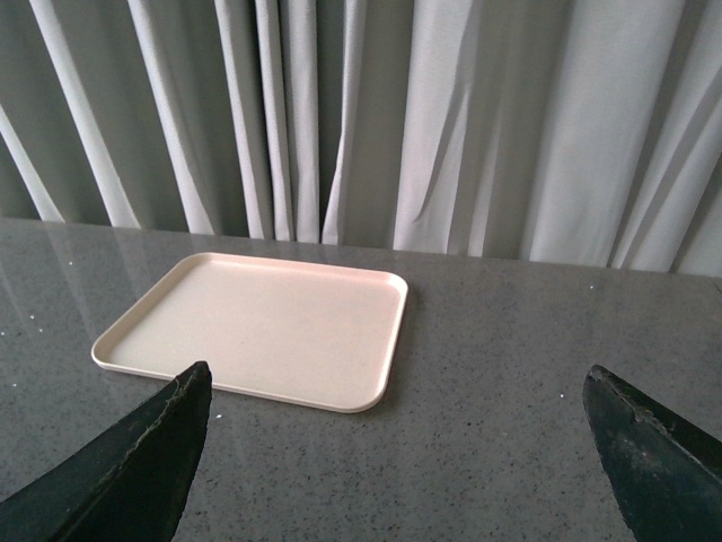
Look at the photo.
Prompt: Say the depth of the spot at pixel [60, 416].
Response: Around 389 millimeters.

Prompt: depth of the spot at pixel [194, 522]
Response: Around 311 millimeters.

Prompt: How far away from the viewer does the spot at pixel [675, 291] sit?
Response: Around 551 millimeters.

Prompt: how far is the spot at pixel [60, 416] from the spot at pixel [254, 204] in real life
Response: Around 356 millimeters.

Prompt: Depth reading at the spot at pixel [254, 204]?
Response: Around 643 millimeters.

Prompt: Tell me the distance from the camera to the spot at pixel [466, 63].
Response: Around 462 millimeters.

